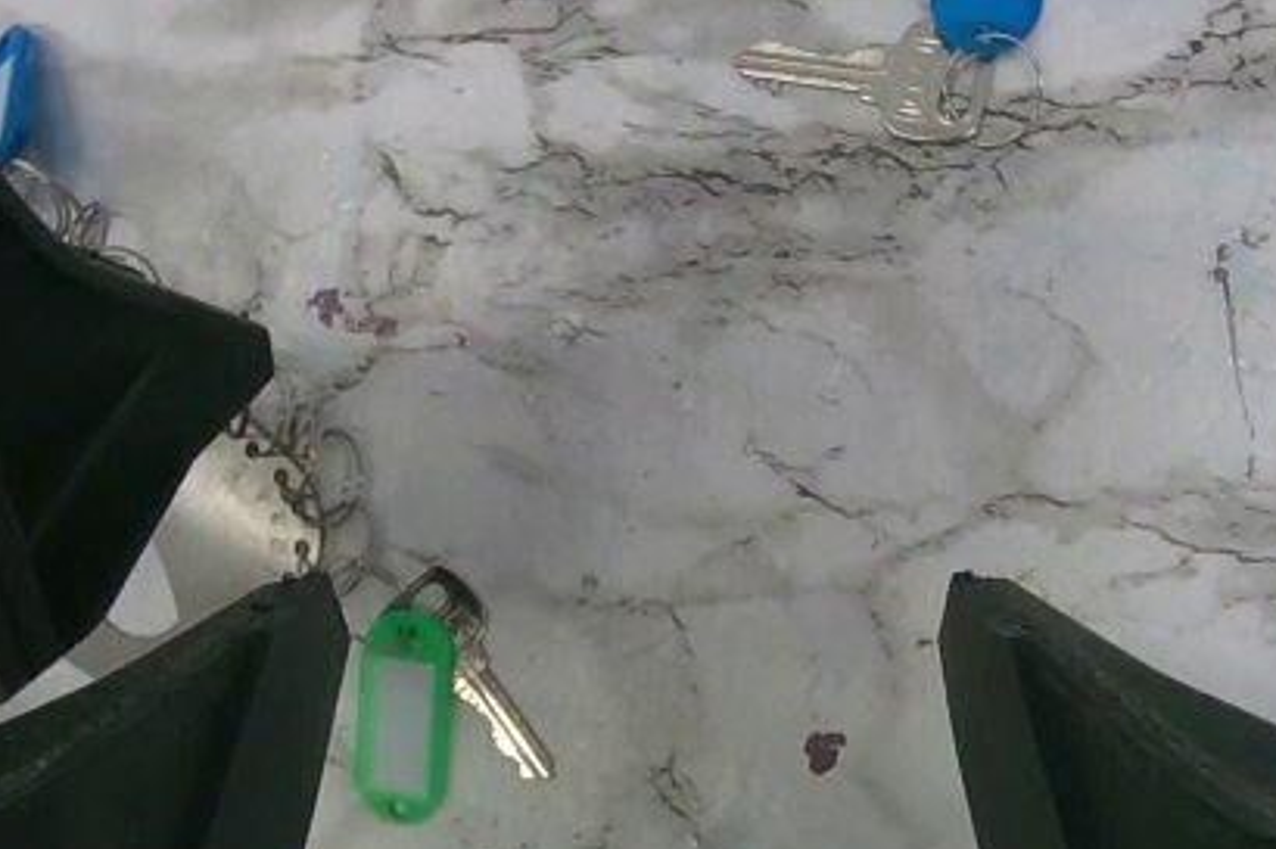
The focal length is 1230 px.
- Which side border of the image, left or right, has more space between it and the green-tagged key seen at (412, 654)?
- right
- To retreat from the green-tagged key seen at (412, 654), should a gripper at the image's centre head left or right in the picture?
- right
